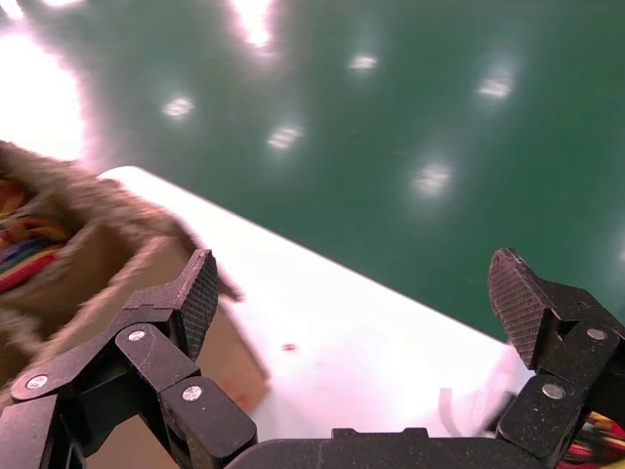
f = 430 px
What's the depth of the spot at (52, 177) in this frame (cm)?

34.5 centimeters

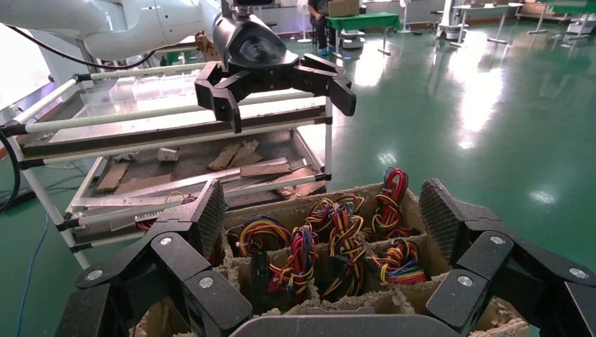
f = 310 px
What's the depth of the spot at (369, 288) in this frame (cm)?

39.0 centimeters

